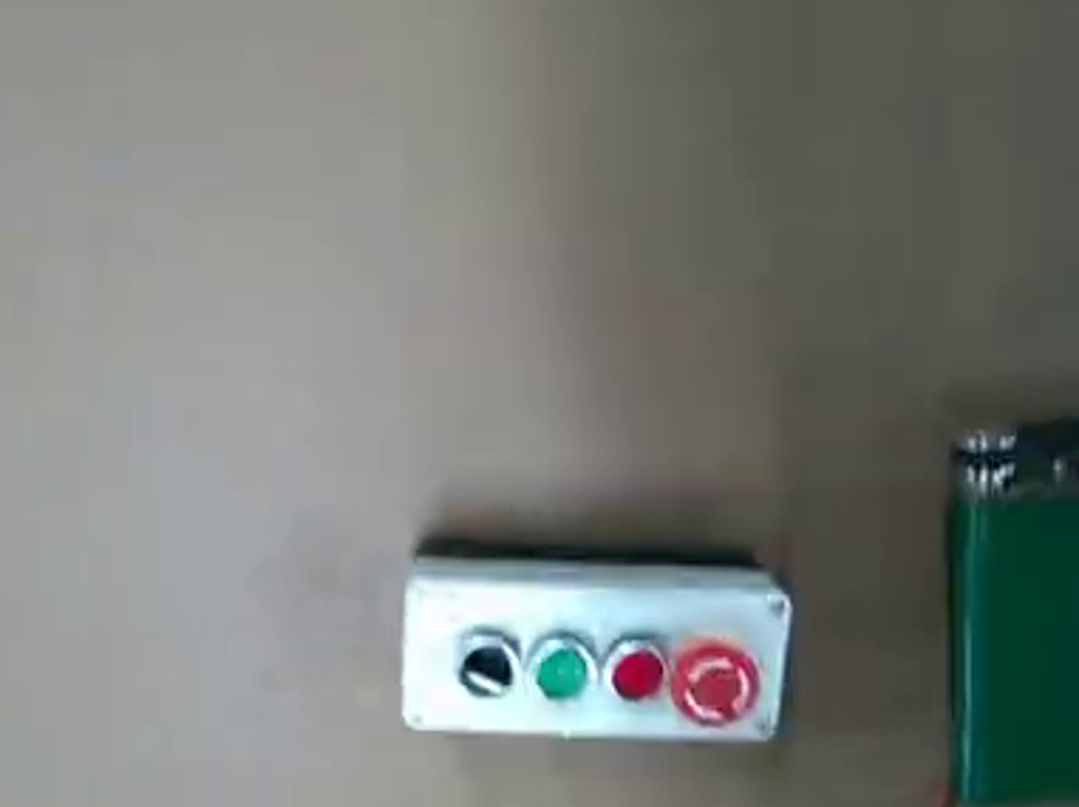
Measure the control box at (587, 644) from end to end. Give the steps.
Physical span ≈ 16.9 cm
Edge pixels: (407, 634), (786, 656)
Span in pixels = √((786 - 407)² + (656 - 634)²) = 380 px
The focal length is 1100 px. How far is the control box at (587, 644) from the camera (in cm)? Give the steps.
Depth = focal length × physical span / span in pixels = 1100 × 16.9 / 380 = 48.9 cm
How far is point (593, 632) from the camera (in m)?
0.486
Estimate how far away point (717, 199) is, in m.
0.504
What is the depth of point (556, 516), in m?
0.541
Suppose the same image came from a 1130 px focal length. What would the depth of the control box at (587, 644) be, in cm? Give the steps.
Depth = focal length × physical span / span in pixels = 1130 × 16.9 / 380 = 50.3 cm
